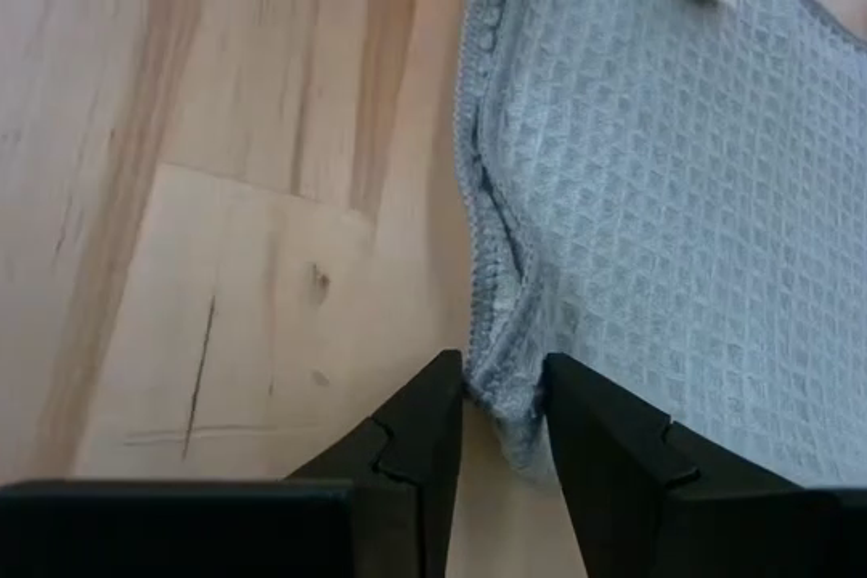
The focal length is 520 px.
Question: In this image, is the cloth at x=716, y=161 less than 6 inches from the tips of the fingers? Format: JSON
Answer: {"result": true}

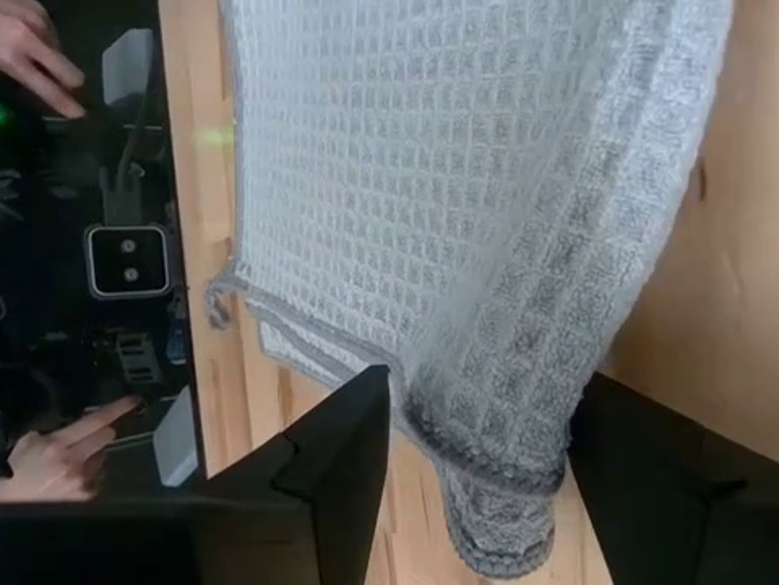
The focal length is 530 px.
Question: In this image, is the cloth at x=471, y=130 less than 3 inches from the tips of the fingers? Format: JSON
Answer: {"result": true}

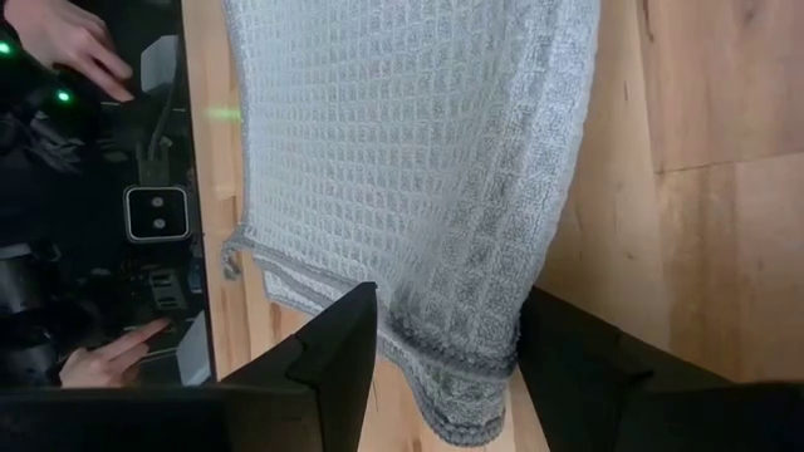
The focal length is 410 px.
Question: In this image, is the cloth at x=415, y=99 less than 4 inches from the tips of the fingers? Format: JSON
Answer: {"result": true}

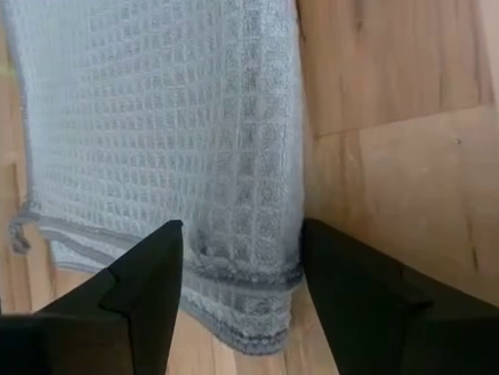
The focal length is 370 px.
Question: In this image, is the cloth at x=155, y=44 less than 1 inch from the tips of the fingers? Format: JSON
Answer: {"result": false}

